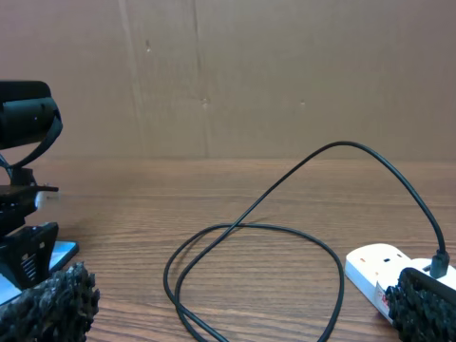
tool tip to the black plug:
226 mm
